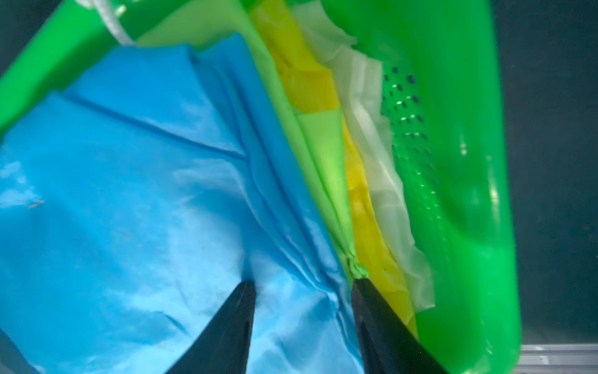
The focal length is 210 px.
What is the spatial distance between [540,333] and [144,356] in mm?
371

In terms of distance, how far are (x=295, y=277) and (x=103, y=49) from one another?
107 millimetres

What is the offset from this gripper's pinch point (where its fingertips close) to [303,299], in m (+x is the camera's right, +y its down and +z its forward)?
(-0.002, -0.001, 0.001)

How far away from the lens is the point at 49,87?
77 mm

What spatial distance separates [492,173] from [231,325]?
9.9cm

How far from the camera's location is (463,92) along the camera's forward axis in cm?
6.4

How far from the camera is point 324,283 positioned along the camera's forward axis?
0.091 meters

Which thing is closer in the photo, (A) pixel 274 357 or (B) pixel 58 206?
(B) pixel 58 206

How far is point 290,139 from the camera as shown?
0.083m

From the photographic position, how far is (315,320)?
9.9cm

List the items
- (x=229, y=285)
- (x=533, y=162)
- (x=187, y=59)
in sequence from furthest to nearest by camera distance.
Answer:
(x=533, y=162) > (x=229, y=285) > (x=187, y=59)

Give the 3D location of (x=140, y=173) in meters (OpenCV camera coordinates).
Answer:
(-0.060, -0.003, 0.080)

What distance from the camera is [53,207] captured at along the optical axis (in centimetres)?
8.3

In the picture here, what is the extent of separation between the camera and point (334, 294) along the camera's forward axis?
0.093 m

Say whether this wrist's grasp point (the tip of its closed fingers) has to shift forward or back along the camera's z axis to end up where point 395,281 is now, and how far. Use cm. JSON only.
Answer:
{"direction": "forward", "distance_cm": 6.0}

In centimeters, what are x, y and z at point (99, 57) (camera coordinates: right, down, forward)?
(-7.0, -4.1, 7.4)

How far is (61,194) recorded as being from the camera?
0.268 feet

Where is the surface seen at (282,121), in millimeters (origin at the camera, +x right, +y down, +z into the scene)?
(-6, -22, 82)

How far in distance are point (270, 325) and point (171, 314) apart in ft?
0.156

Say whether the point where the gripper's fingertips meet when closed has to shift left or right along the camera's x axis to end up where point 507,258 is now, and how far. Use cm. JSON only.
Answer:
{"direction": "right", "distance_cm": 7.8}

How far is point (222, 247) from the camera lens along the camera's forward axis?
0.296 ft

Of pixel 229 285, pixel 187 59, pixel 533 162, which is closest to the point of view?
pixel 187 59

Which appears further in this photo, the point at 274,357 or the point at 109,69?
the point at 274,357

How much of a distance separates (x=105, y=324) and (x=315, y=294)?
4.00 inches

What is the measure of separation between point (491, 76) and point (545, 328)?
0.321 metres

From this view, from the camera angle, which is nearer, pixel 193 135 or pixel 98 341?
pixel 193 135

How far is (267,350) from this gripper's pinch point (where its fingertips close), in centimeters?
3.5
